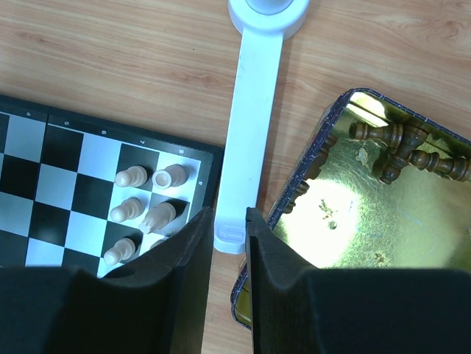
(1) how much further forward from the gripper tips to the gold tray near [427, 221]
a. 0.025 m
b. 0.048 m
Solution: b. 0.048 m
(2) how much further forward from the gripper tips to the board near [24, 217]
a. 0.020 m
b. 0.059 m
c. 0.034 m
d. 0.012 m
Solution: b. 0.059 m
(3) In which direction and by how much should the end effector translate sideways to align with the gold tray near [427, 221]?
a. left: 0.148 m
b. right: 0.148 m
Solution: b. right: 0.148 m
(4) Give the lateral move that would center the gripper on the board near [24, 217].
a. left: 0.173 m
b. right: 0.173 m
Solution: a. left: 0.173 m
